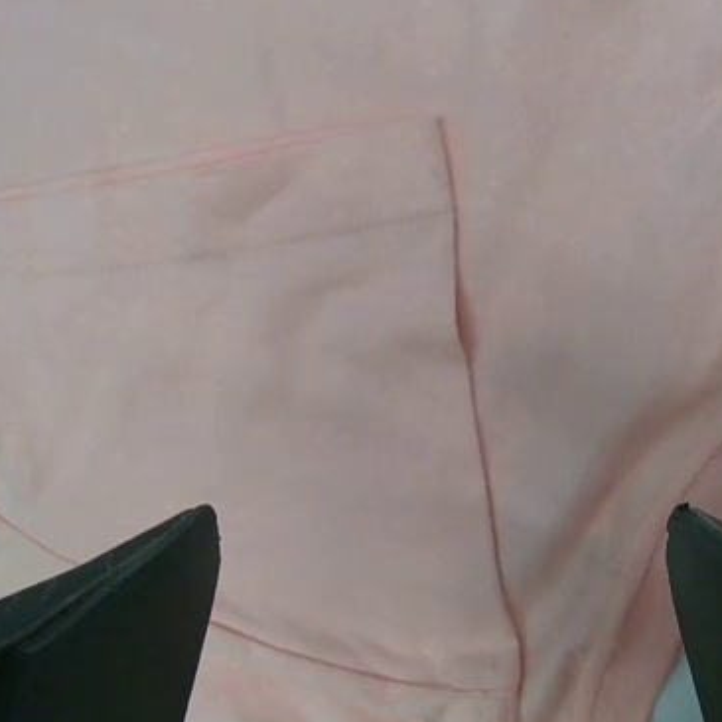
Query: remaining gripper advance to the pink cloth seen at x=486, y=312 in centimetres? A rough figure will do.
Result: Roughly 10 cm.
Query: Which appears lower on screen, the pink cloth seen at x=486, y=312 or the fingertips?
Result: The fingertips are lower in the frame.
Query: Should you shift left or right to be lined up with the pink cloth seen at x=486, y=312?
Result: Right, that's it.
